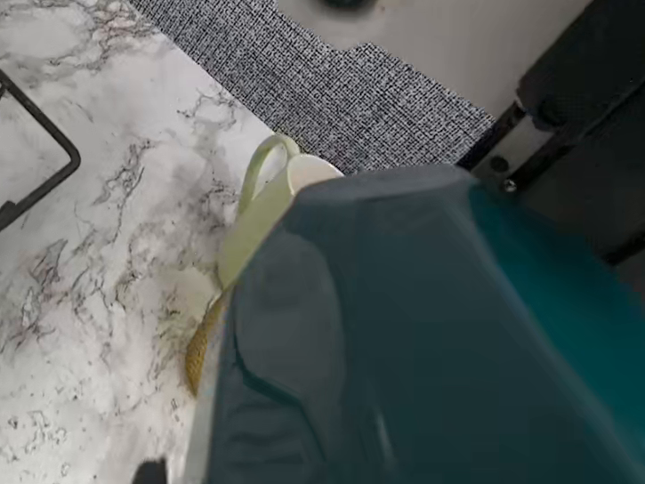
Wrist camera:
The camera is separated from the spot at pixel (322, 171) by 44.6 centimeters.
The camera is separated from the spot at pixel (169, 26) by 66.6 centimeters.
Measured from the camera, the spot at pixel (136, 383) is 36.3 centimeters away.
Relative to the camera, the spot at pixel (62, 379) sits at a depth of 32.8 centimeters.
